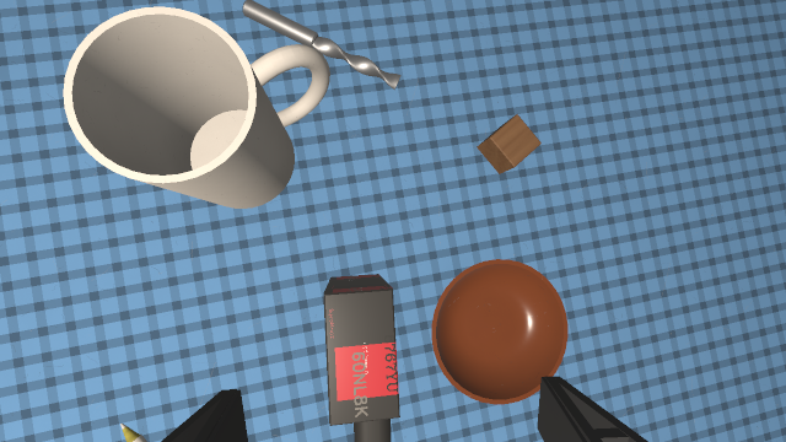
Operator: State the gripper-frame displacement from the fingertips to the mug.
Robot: left: 11.7 cm; up: 8.9 cm; forward: 14.1 cm
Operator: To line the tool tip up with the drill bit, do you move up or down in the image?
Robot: up
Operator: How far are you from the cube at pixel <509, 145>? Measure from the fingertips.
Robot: 19.4 cm
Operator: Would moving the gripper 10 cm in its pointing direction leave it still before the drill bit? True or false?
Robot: true
